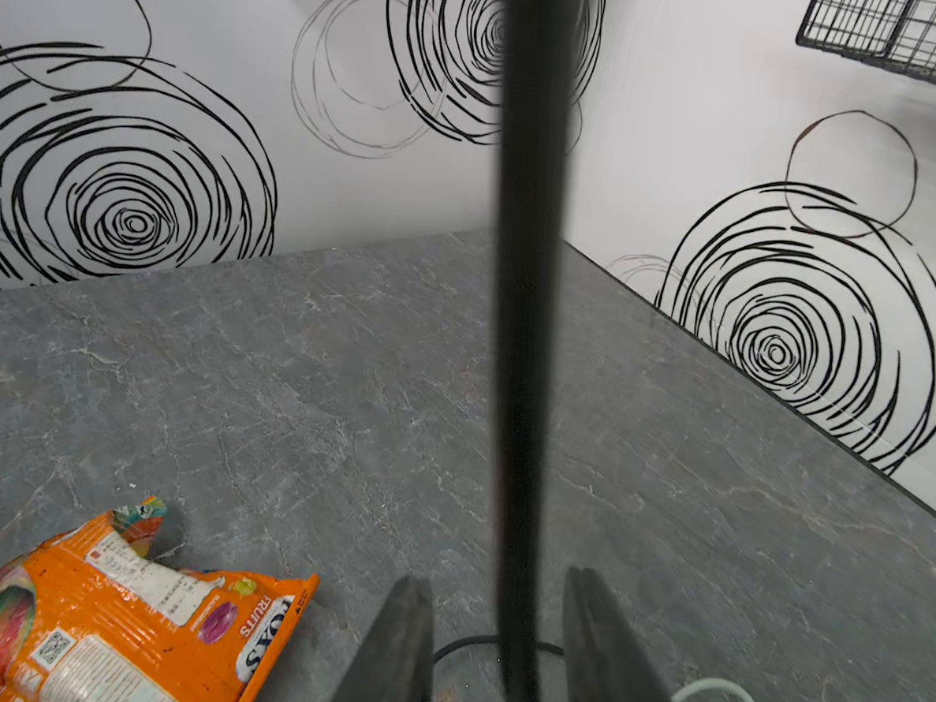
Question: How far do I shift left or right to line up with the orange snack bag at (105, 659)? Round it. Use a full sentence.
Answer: To be in line with the orange snack bag at (105, 659), the fingertips should slide 17 centimeters left.

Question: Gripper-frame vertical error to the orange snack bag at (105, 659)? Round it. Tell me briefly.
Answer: Shift 15 centimeters down.

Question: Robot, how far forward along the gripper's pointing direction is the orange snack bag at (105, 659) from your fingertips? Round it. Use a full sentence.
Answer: The forward offset of the orange snack bag at (105, 659) from the gripper's fingertips along the gripper's axis is 8 centimeters.

